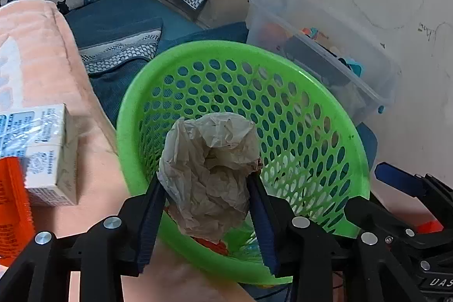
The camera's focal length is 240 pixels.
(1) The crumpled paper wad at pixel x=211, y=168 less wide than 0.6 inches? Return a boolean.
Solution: false
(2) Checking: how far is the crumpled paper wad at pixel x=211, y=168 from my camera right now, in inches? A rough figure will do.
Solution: Maybe 4 inches.
